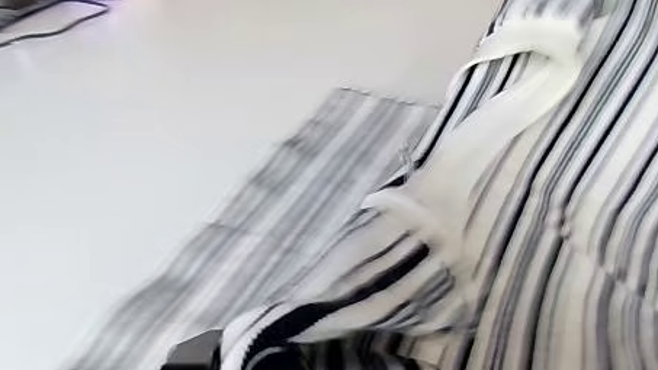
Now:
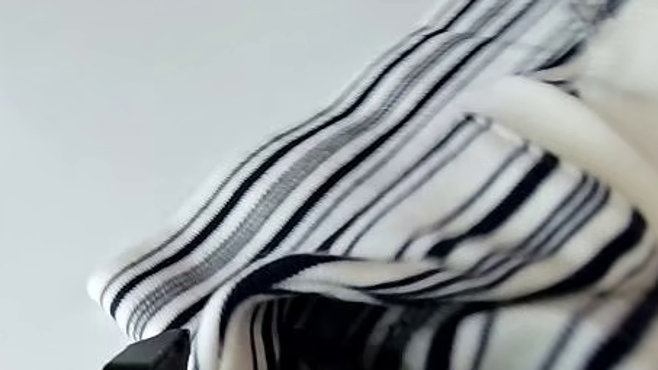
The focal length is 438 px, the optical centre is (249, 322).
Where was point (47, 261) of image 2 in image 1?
out of view
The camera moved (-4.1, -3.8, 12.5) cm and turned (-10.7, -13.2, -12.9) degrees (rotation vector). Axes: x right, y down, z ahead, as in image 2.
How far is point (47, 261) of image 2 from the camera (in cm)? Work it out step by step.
Same point in image 1: out of view, so can't triangulate
Estimated depth ≈ 15.7 cm
